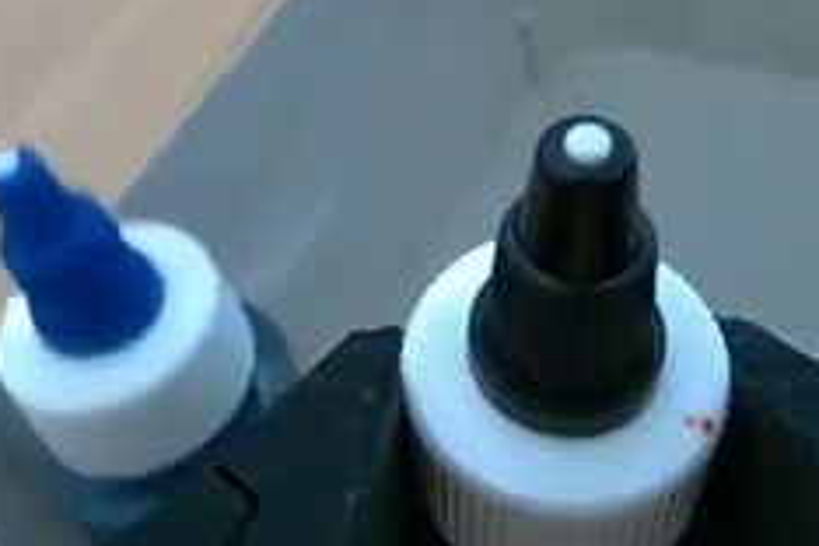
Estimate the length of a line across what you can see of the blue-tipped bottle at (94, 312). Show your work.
Actual size: about 2.7 cm
Edges: (5, 389), (186, 234)
Size in pixels = sqrt((186 - 5)^2 + (389 - 234)^2) = 238 px
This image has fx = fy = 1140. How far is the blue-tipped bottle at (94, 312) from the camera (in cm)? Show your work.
Distance from the camera = focal length * actual size / size in pixels = 1140 * 2.7 / 238 = 12.9 cm
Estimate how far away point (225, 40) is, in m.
0.331
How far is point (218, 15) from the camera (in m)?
0.340
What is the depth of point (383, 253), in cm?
25.0
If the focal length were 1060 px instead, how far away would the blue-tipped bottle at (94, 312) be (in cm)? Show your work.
Distance from the camera = focal length * actual size / size in pixels = 1060 * 2.7 / 238 = 12.0 cm
